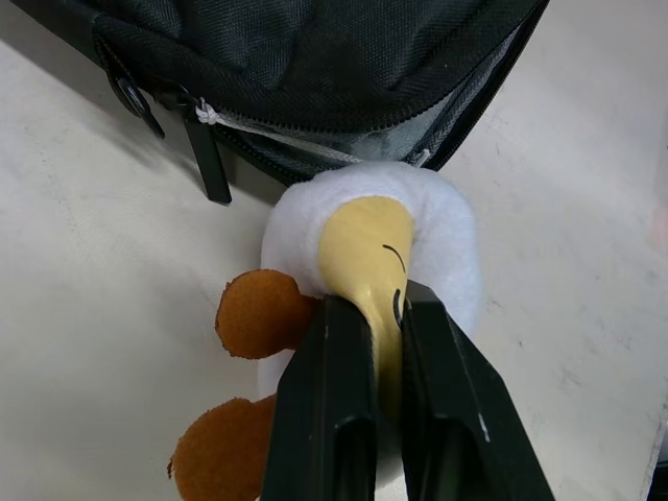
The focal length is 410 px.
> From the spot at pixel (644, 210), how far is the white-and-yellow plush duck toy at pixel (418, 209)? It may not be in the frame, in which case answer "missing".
12.8 centimeters
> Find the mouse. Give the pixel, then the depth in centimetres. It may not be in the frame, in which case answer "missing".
missing
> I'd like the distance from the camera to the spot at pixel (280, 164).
12.3 centimeters
